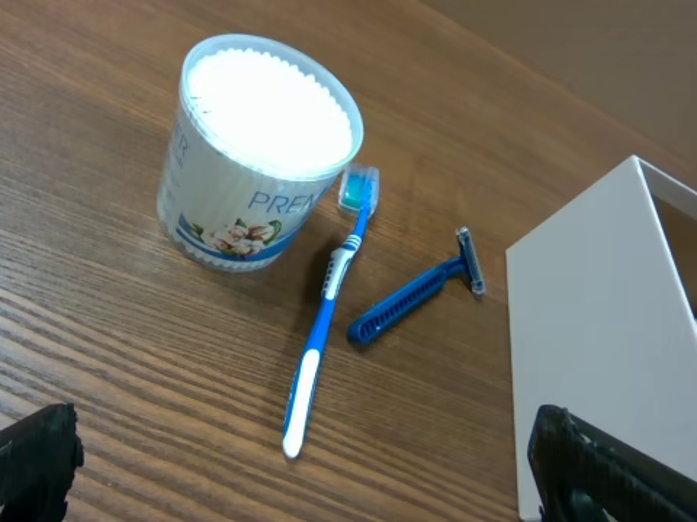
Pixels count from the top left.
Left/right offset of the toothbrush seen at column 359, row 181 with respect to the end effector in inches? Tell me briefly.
Approximately 1.3 inches right.
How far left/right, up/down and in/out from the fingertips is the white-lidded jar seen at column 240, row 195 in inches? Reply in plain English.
1.1 inches left, 0.5 inches up and 4.5 inches forward in the gripper frame.
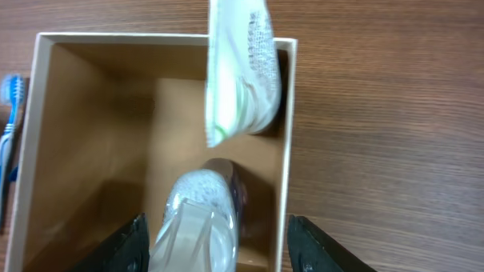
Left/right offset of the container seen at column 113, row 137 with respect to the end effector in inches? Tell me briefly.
Approximately 4.9 inches left.
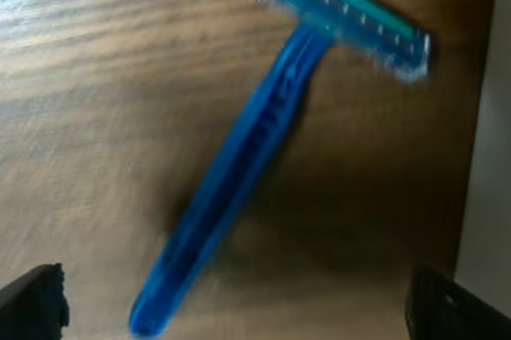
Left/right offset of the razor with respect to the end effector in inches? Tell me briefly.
Approximately 1.0 inches right.
